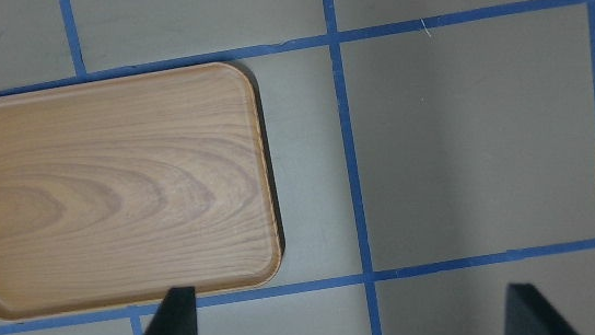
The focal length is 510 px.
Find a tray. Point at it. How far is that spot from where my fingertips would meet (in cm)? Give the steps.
Where the fingertips would meet: pixel (347, 297), depth ~ 16.0 cm
Tray: pixel (106, 193), depth ~ 49.5 cm
Forward = object depth - fingertip depth = 49.5 - 16.0 = 33.5 cm
Right of the fingertips ~ -21.1 cm
Down from the fingertips ~ 2.0 cm
Distance = sqrt(forward**2 + right**2 + down**2) = sqrt(33.5**2 + (-21.1)**2 + 2.0**2) = 39.6 cm
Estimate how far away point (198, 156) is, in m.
0.488
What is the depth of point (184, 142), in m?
0.487
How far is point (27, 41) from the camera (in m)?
0.478
